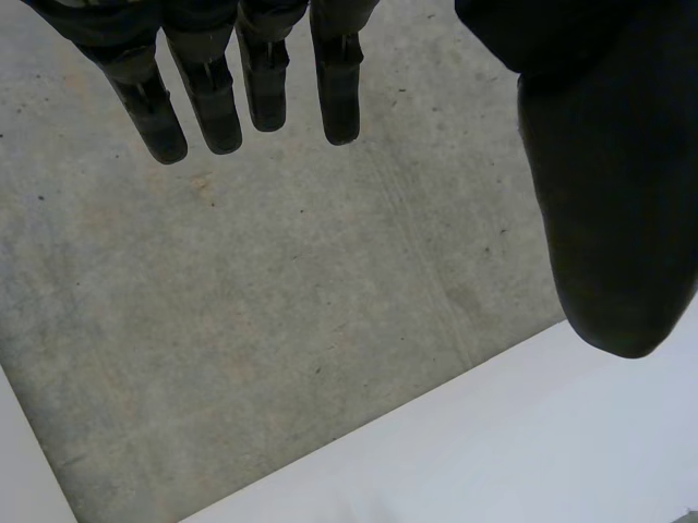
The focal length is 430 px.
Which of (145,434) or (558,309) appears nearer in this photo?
(145,434)

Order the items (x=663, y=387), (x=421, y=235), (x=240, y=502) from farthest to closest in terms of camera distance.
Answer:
(x=421, y=235) → (x=240, y=502) → (x=663, y=387)

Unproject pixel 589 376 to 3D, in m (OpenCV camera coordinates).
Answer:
(0.277, 0.129, 0.491)

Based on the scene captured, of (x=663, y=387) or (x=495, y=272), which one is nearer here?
(x=663, y=387)

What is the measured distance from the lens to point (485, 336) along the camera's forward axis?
651 mm

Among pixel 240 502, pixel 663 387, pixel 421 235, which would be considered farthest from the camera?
pixel 421 235

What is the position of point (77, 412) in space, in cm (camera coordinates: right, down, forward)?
(-35.8, 19.4, 55.9)

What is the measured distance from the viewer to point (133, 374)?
1.873ft

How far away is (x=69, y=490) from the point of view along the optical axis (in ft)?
1.819

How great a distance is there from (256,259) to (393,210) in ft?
0.689

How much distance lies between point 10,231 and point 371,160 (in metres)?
0.492

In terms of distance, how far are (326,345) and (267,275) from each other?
0.430 feet

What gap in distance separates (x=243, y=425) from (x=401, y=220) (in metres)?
0.368

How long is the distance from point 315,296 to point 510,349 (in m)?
0.306

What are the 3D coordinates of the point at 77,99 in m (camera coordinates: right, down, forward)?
(-0.364, -0.222, 0.567)

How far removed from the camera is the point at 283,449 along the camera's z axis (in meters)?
0.598

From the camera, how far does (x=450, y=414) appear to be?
54.4 centimetres

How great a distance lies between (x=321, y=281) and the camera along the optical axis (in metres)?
0.614

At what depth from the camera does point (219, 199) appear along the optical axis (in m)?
0.595

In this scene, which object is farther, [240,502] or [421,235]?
[421,235]

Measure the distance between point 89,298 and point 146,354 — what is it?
10.6 cm

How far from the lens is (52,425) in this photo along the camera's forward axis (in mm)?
554

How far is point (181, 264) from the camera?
584 mm
